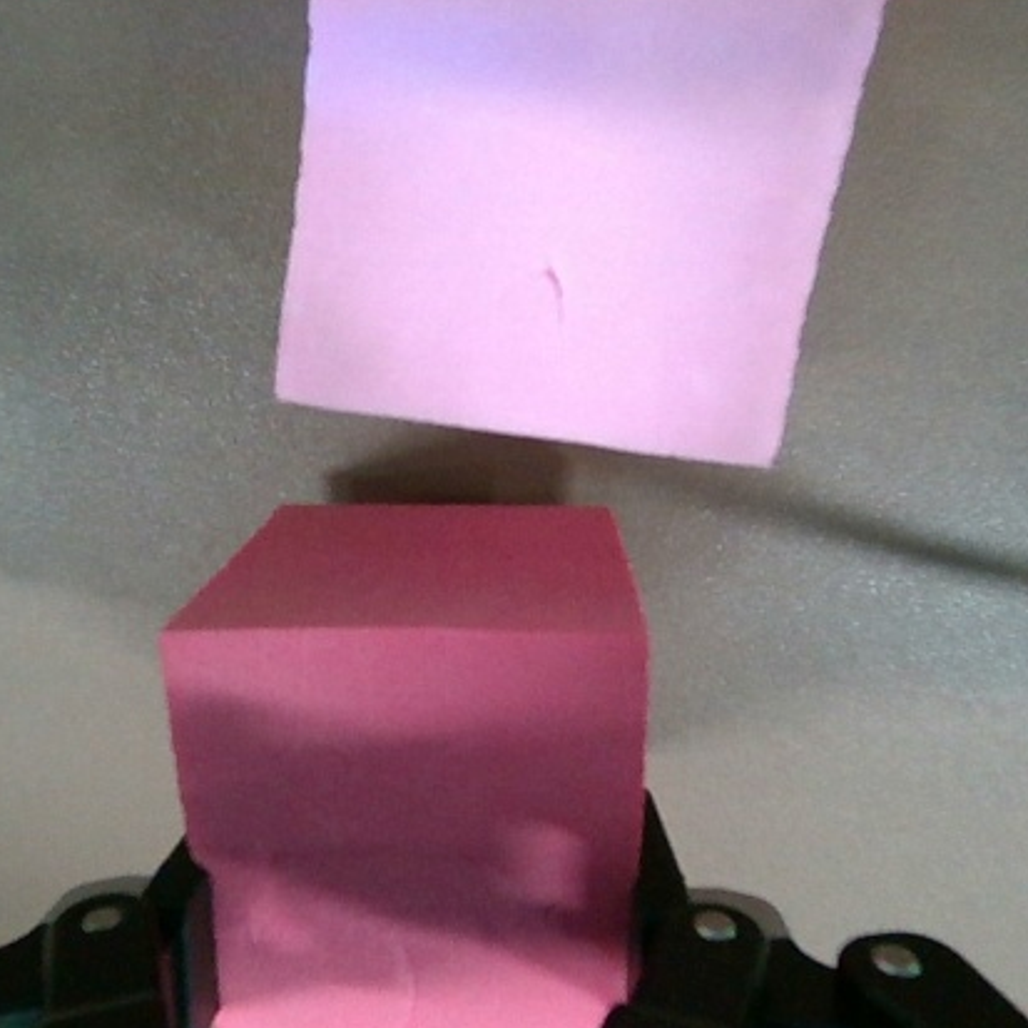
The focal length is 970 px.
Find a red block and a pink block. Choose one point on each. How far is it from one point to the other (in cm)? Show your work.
Red block: pixel (399, 762), depth ≈ 12.0 cm
Pink block: pixel (566, 187), depth ≈ 11.0 cm
Difference across the image ≈ 7.1 cm
Depth difference = 12.0 − 11.0 = 1.0 cm
Total distance = √(difference across the image² + depth difference²) = √(7.1² + 1.0²) = 7.2 cm
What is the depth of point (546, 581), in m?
0.14
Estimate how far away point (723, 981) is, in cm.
10.2
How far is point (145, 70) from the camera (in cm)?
16.2
